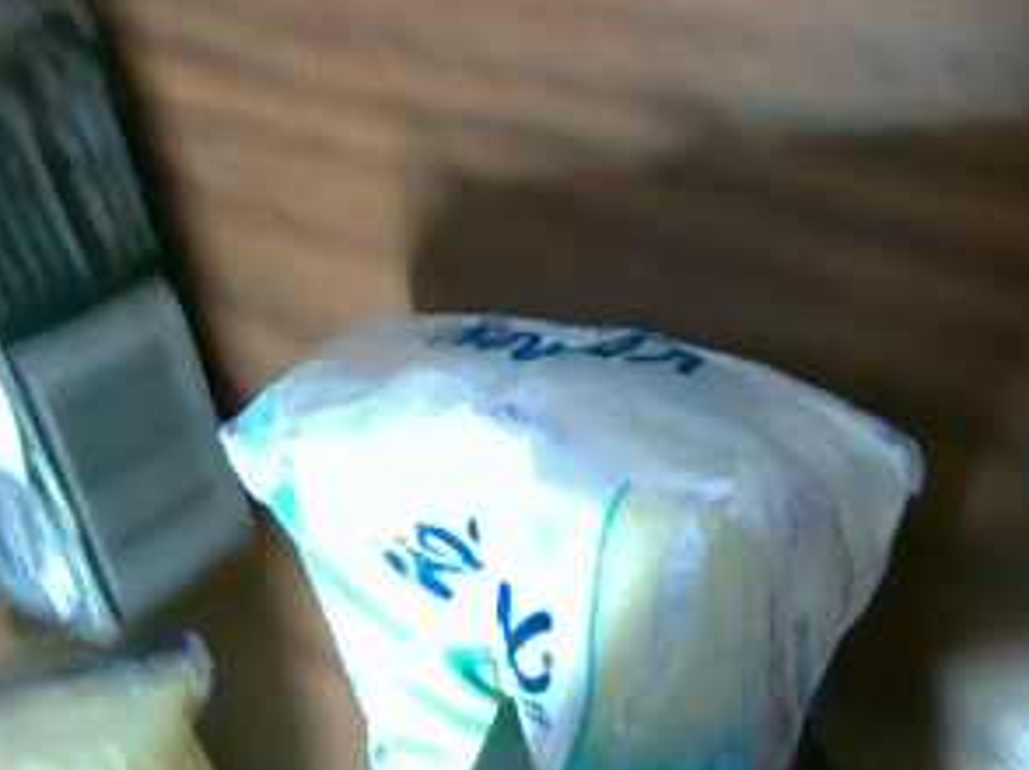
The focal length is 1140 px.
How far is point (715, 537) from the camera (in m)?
0.070
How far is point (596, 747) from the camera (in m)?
0.073
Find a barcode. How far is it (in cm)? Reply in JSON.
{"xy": [113, 372], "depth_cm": 11.6}
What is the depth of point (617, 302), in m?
0.093
